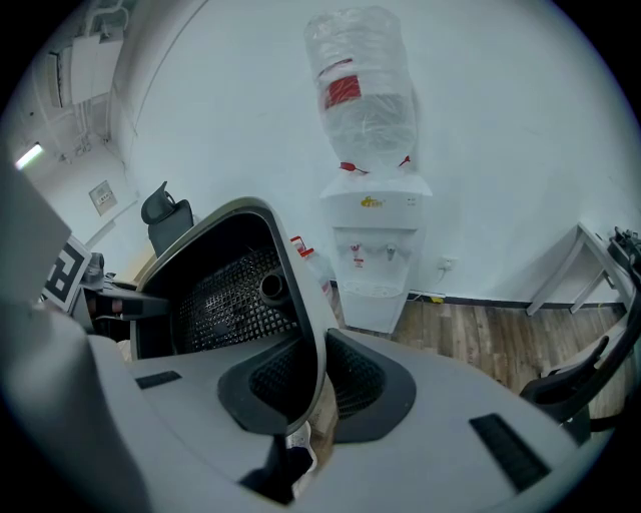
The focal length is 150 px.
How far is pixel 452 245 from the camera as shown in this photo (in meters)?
0.591

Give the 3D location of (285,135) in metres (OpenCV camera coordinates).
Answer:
(-0.154, -0.535, 0.560)

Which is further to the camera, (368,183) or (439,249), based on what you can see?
(439,249)

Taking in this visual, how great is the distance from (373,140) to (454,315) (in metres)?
1.103

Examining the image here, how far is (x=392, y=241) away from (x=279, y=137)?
65.5 cm

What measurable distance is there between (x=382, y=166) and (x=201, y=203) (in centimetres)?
146.8

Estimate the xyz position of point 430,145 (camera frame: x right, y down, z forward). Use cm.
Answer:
(38.9, -39.1, 39.4)

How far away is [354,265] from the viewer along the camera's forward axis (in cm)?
54.9

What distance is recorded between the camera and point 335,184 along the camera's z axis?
42.9 centimetres

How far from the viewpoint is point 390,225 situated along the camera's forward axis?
0.380 meters

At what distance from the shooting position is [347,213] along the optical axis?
406 mm

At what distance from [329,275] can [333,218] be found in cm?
64.1

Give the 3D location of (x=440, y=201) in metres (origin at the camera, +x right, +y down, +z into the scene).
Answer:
(0.489, -0.221, 0.504)

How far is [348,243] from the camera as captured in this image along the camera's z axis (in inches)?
19.15

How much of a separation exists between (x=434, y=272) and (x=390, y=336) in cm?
45.1

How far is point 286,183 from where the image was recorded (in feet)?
2.382

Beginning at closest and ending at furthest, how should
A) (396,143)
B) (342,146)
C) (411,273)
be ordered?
1. (396,143)
2. (342,146)
3. (411,273)

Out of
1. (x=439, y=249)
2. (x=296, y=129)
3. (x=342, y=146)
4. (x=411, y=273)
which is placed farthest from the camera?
(x=439, y=249)

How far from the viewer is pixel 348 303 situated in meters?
0.709

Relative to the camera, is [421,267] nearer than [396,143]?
No

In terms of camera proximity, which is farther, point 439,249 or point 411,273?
point 439,249

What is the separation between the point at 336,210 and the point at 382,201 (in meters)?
0.128

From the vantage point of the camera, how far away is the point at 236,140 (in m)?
0.636
